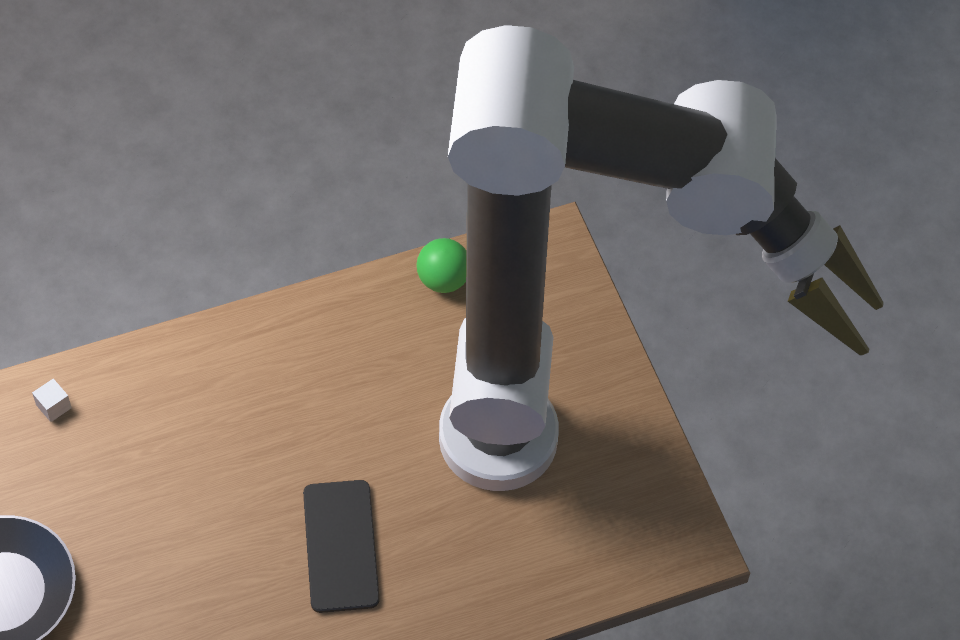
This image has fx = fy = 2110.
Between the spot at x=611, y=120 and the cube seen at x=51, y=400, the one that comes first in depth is the spot at x=611, y=120.
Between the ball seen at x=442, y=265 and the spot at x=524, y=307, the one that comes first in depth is the spot at x=524, y=307.
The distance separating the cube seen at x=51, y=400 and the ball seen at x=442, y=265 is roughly 0.5 m.
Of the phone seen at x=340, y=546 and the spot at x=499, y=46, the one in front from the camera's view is the spot at x=499, y=46.
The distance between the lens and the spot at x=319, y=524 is 2.4 m.
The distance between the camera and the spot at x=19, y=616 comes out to 2.4 m.
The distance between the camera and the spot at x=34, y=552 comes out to 2.4 m.
